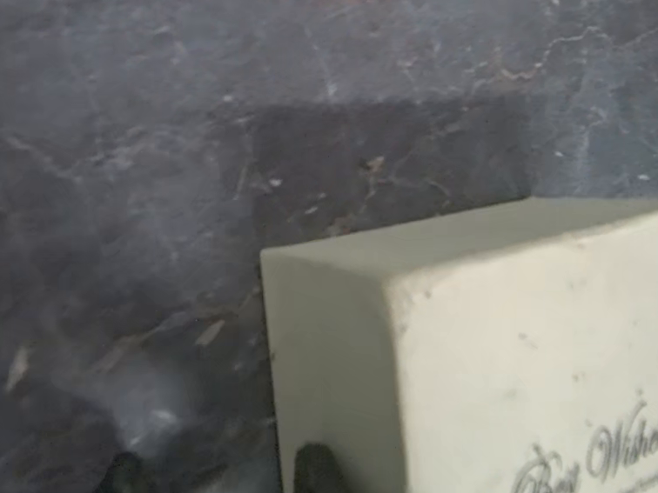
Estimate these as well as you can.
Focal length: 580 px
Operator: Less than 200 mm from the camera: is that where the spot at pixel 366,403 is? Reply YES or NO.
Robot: YES
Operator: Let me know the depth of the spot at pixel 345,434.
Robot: roughly 10.0 cm
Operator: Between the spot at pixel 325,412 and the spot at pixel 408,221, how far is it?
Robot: roughly 4.7 cm
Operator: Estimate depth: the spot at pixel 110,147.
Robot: roughly 9.3 cm
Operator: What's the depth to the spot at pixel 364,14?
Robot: roughly 12.4 cm
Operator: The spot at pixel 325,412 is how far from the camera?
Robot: roughly 10.3 cm
